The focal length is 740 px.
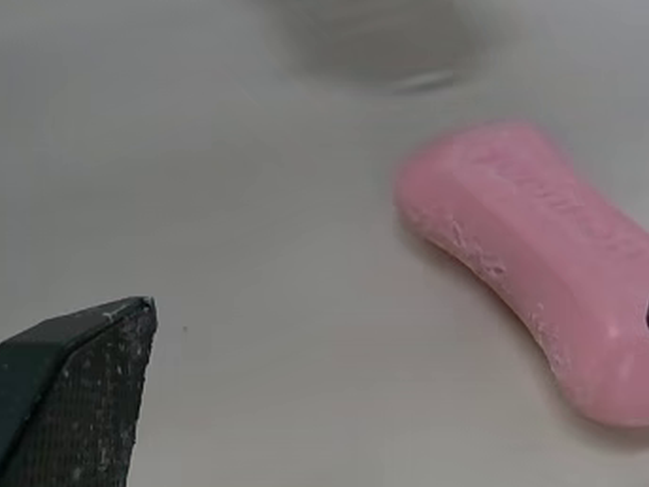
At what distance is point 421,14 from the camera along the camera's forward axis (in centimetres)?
26.4

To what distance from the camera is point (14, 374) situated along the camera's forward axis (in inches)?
2.75

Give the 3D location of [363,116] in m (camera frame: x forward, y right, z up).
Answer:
(0.228, 0.012, 0.039)

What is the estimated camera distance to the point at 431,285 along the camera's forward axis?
0.18 meters

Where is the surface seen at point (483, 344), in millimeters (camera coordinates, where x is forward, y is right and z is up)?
(167, 36, -23)

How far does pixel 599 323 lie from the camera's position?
14.1 cm

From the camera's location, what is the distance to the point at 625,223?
6.41 inches

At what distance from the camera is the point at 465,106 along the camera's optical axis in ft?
0.75

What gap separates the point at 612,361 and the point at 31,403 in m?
0.11

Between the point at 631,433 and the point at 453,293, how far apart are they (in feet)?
0.17

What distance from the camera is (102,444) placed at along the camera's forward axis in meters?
0.08

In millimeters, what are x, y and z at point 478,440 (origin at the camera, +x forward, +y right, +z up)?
(149, 31, -40)

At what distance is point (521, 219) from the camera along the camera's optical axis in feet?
0.53

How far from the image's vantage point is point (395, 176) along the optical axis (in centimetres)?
20.8

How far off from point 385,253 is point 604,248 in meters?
0.05

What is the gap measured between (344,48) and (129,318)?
179mm

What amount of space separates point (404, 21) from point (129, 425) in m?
0.20
